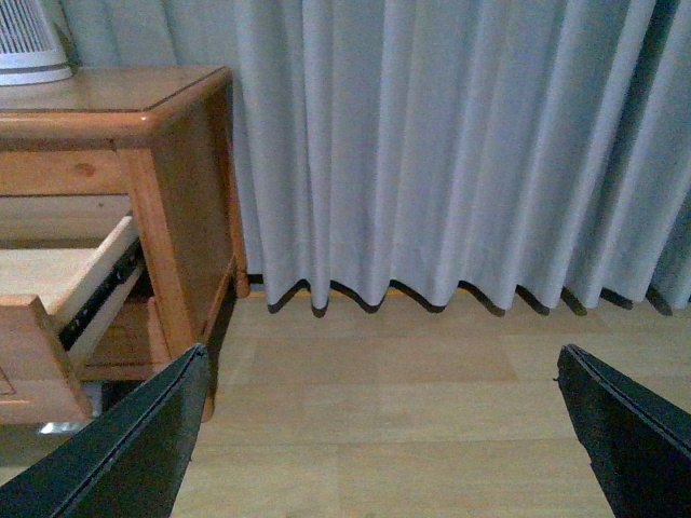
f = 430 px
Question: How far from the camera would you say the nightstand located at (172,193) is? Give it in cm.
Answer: 53.1

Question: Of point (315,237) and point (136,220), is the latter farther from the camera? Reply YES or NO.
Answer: NO

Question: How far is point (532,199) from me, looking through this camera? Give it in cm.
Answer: 85.2

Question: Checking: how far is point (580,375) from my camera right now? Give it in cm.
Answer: 9.1

